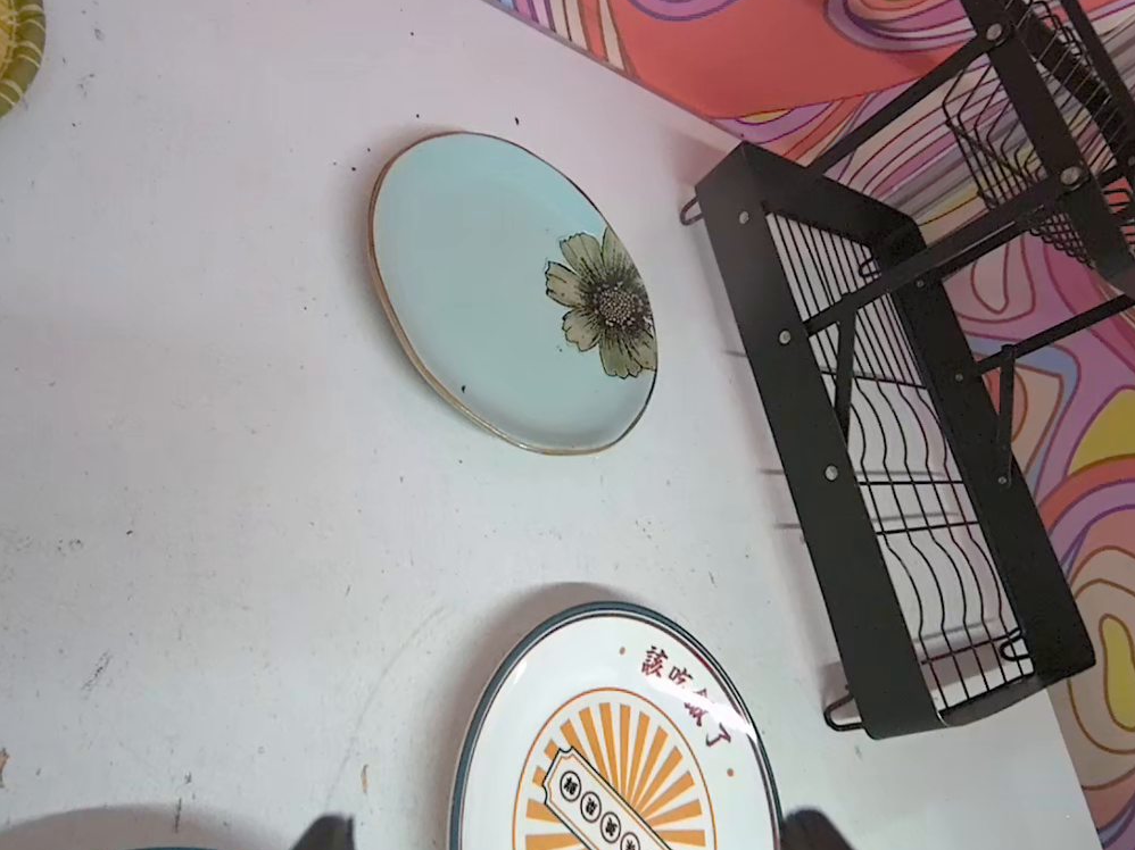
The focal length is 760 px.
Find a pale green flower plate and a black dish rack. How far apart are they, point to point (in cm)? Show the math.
Pale green flower plate: pixel (506, 275), depth ≈ 46.5 cm
Black dish rack: pixel (945, 592), depth ≈ 60.7 cm
Offset in the image plane ≈ 39.7 cm
Depth offset = 60.7 - 46.5 = 14.2 cm
Straight-line distance = √(offset in the image plane² + depth offset²) = √(39.7² + 14.2²) = 42.2 cm
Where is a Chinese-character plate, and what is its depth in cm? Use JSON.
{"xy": [612, 810], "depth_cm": 36.6}
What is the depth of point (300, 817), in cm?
28.6
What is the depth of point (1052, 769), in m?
0.640
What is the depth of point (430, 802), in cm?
31.8
